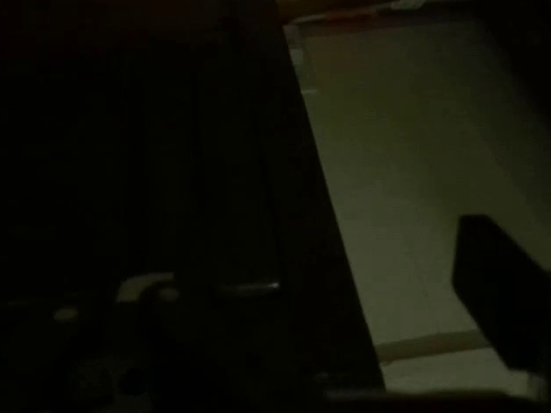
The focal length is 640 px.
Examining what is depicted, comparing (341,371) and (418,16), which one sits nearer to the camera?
(341,371)

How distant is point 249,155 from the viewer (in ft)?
0.703

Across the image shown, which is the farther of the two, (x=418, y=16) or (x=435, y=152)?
(x=418, y=16)

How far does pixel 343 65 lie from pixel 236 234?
0.863m

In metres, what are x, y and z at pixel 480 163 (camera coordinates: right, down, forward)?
(0.274, -0.060, 0.888)

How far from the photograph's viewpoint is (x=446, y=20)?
3.491 feet

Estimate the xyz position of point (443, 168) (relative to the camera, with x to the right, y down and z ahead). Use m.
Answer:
(0.225, -0.053, 0.888)

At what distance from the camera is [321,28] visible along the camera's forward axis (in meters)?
1.067

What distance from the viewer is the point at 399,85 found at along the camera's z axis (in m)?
0.984

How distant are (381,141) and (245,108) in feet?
2.339

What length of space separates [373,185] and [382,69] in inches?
8.99

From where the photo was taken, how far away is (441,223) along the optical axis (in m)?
0.835

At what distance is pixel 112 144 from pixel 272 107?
2.30 inches

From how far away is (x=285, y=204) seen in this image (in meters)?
0.202

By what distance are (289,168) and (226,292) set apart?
51 mm

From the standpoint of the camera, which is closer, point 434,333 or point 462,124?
point 434,333

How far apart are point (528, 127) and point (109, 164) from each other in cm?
82.2

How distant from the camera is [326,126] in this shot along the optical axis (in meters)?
0.945

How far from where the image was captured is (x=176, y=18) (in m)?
0.265

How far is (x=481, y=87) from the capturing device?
97.2 centimetres

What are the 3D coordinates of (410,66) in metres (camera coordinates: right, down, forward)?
(0.208, -0.217, 1.005)

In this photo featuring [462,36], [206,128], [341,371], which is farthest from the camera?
[462,36]

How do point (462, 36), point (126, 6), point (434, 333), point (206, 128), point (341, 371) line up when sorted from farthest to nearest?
point (462, 36) > point (434, 333) > point (126, 6) > point (206, 128) > point (341, 371)
